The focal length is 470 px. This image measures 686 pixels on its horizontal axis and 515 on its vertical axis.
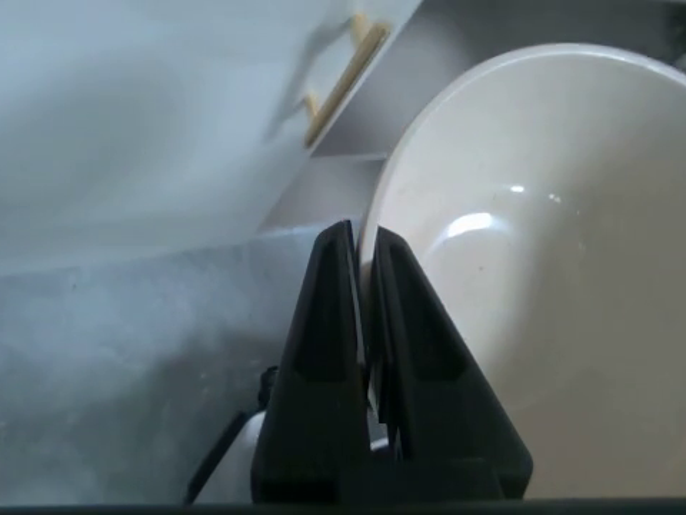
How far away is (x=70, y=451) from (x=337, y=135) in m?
0.661

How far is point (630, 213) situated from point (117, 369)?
81.1 cm

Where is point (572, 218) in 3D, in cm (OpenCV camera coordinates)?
(8.8, -1.5, 18.1)

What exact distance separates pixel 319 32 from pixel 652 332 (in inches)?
9.63

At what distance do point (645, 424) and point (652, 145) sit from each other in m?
0.095

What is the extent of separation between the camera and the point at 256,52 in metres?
0.297

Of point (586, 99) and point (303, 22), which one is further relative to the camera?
point (303, 22)

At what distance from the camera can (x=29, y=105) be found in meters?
0.291

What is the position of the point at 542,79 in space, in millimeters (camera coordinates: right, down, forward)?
(61, -54, 144)

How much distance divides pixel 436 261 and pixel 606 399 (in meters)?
0.078

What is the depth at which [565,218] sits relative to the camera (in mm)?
181

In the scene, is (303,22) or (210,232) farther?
(210,232)

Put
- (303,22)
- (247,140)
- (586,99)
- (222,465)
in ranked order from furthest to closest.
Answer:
(222,465) > (247,140) > (303,22) > (586,99)

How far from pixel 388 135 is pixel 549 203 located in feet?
1.476

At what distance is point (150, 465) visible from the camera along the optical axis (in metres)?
0.779

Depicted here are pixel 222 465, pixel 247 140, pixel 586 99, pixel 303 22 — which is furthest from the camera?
pixel 222 465

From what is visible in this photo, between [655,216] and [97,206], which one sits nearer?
[655,216]

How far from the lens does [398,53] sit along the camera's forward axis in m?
0.620

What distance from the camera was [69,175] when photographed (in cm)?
40.0

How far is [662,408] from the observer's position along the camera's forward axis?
6.34 inches

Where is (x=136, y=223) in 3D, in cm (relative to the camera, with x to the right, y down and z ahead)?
(-26.0, -4.2, 57.8)

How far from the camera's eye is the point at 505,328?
0.180 metres

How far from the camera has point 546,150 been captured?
16.8 centimetres
